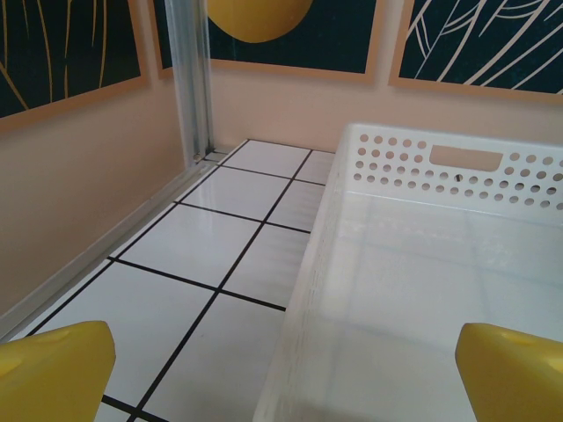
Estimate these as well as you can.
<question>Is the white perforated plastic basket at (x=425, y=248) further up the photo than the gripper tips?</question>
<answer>yes</answer>
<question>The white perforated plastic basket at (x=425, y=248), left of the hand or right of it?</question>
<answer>right</answer>
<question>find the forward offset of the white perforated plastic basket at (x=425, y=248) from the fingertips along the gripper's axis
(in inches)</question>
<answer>8.1 inches</answer>
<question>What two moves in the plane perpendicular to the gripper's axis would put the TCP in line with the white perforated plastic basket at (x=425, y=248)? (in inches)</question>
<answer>5.2 inches right and 3.9 inches down</answer>
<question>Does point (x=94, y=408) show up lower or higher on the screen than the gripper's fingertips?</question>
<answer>lower</answer>
